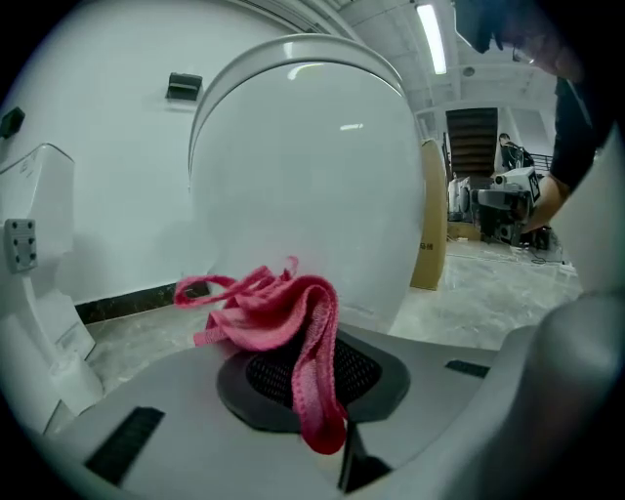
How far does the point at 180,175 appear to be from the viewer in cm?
48.4

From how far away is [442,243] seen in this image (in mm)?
495

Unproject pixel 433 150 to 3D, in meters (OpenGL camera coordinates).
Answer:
(0.510, 0.408, -0.428)

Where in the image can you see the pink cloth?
(278,327)

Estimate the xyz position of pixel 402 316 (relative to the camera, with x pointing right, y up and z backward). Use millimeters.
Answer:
(309, -220, -412)

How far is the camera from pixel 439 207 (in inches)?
18.35

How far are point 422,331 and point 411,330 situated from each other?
3.2cm

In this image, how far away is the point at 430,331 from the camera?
32.3 centimetres

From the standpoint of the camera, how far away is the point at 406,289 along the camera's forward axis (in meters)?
0.54

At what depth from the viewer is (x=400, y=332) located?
352 millimetres

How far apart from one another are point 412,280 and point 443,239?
0.746ft

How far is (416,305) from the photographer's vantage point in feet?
1.48

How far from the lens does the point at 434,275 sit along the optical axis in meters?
0.52

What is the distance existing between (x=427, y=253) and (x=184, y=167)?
112.9 centimetres

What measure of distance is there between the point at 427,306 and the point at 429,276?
16.1 cm
